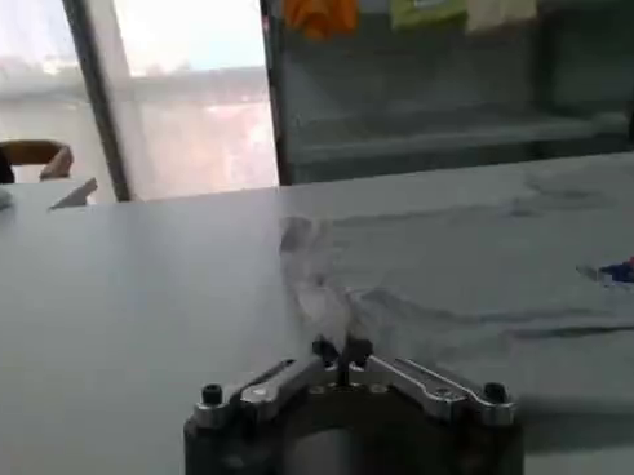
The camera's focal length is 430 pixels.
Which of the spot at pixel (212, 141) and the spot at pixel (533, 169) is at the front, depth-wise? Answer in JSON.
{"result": "spot at pixel (533, 169)"}
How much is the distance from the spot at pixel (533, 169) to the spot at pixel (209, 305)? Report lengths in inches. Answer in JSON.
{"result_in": 20.7}
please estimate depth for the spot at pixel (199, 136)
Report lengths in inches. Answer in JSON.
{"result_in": 68.8}
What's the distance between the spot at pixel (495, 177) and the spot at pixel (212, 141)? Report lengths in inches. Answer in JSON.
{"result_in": 53.6}
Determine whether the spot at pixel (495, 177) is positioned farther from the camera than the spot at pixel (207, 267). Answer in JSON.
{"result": true}
